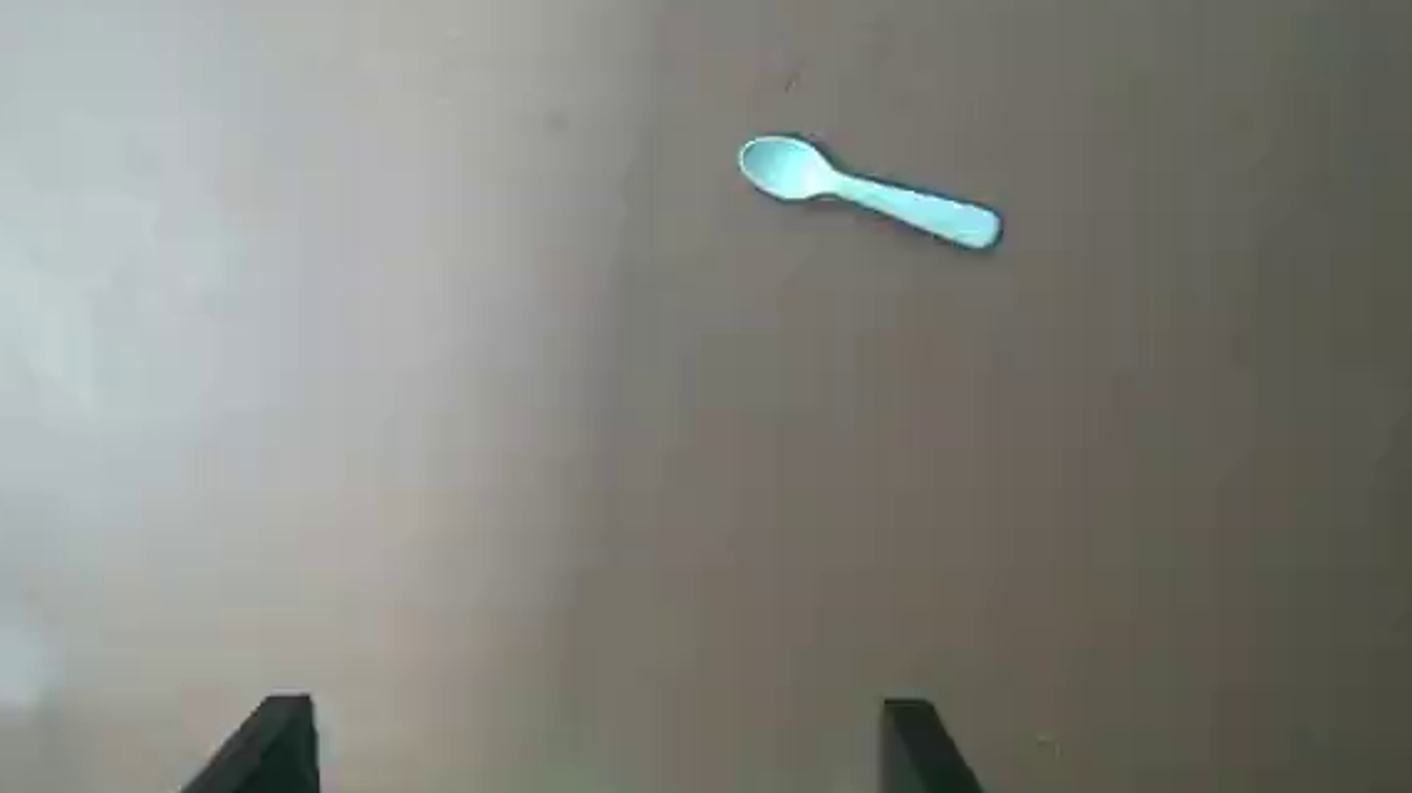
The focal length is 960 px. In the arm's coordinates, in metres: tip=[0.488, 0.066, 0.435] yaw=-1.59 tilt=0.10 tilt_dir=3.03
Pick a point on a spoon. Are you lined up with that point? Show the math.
Spoon: at (781, 164)
Spot straight below the gripper: (654, 309)
Error right in the picture ≈ 0.074 m
Error up in the picture ≈ 0.084 m
Picture right, in the arm's axes = (cos(yaw), sin(yaw)) = (cos(-1.59), sin(-1.59)) = (-0.019, -1.000)
Picture up, in the arm's axes = (-sin(yaw), cos(yaw)) = (1.000, -0.019)
Move = error right · picture right + error up · picture up = 0.074 · (-0.019, -1.000) + 0.084 · (1.000, -0.019) = (0.083, -0.076) m
Goal = tip + move = (0.488, 0.066) + (0.083, -0.076) = (0.571, -0.010) m
Distance to move = √(0.083² + (-0.076)²) = 0.113 m
Lined up (within 0.02 m)? 0.113 ≥ 0.02, so no
